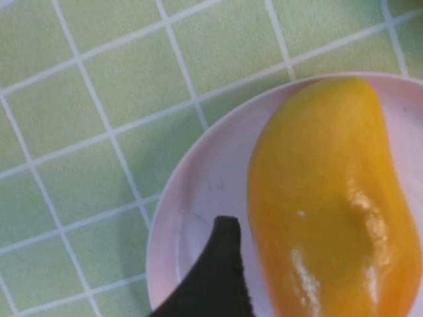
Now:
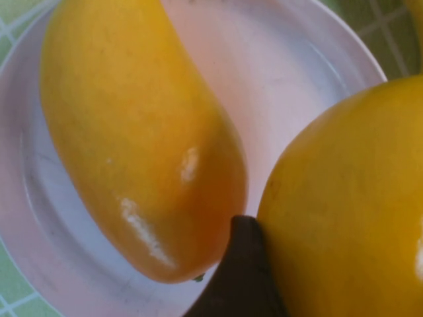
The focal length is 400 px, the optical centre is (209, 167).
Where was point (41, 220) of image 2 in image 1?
[181, 276]
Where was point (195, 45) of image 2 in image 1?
hidden
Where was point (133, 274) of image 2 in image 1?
out of view
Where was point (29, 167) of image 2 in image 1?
[183, 225]
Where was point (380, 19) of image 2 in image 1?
out of view
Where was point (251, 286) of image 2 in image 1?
on the gripper
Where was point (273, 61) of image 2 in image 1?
out of view
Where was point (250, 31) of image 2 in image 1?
out of view
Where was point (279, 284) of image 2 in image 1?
on the gripper
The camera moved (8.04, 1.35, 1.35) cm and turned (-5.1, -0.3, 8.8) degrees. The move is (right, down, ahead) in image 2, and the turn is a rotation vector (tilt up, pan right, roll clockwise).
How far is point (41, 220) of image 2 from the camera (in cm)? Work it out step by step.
Match in image 1: (181, 276)
Lens distortion: small
With the camera's turn undone = (181, 276) rotated by (5.1, 0.3, -8.8) degrees = (198, 241)
Shift in x = 198 − 41 = 157 px
Pixels from centre = 198 − 209 = -11 px
Depth = (focal length × move right − pixels from centre × move ahead) ÷ shift = (400 × 8.04 − (-11) × 1.35) ÷ 157 = (3216 − (-14.85)) ÷ 157 = 3230.85 ÷ 157 = 20.6 cm
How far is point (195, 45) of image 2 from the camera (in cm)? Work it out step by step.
Match in image 1: hidden, so can't triangulate
Depth ≈ 18.0 cm
